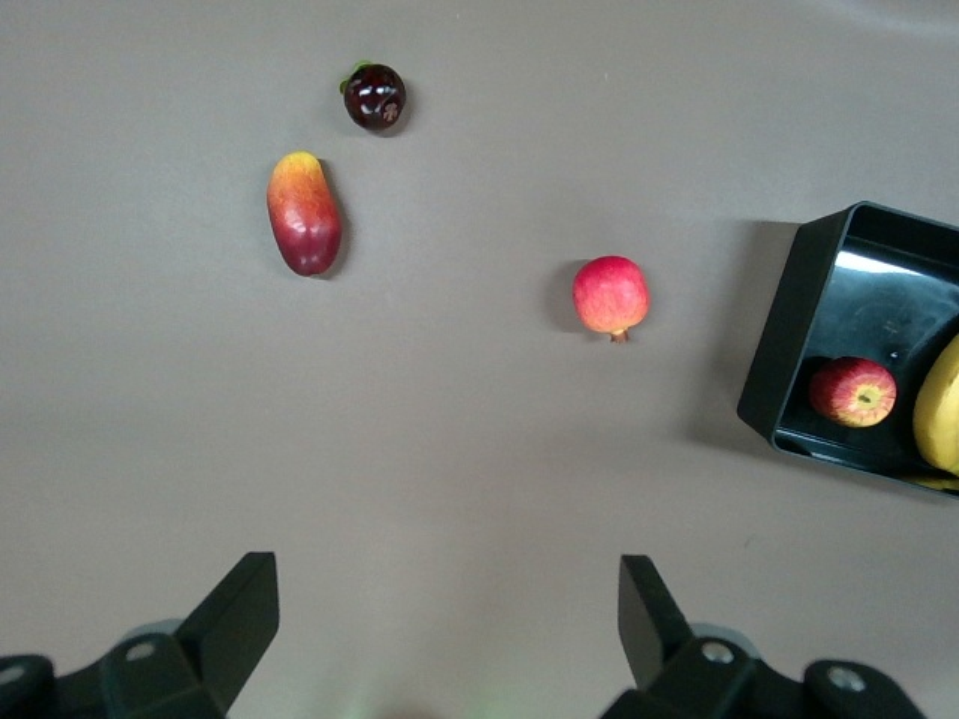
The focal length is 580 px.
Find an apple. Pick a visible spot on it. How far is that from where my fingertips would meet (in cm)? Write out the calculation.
Where the fingertips would meet: at (447, 585), depth ≈ 16.4 cm
Apple: at (850, 390), depth ≈ 57.8 cm
Forward = object depth - fingertip depth = 57.8 - 16.4 = 41.4 cm
Right of the fingertips ≈ 37.8 cm
Down from the fingertips ≈ -3.8 cm
Distance = √(forward² + right² + down²) = √(41.4² + 37.8² + (-3.8)²) = 56.2 cm
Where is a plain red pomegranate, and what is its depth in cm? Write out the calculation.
Position in the image: (610, 295)
Edges: (590, 329), (631, 261)
Size in pixels = √((631 - 590)² + (329 - 261)²) = 79 px
Physical size ≈ 7.7 cm
Distance from the camera = focal length · physical size / size in pixels = 580 · 7.7 / 79 = 56.5 cm
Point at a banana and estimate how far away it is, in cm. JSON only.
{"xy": [937, 400], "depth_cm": 61.2}
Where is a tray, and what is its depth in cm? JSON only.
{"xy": [871, 273], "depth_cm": 62.7}
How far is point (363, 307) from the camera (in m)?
0.631
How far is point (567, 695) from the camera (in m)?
0.703
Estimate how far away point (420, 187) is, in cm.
61.1
